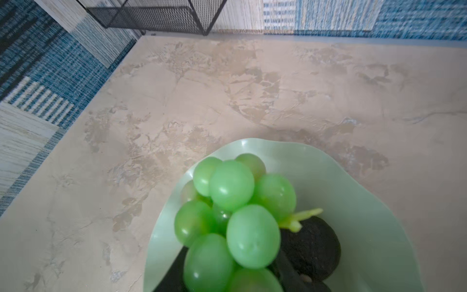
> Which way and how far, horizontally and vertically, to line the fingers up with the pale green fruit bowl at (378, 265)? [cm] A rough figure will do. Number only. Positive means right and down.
(12, 5)
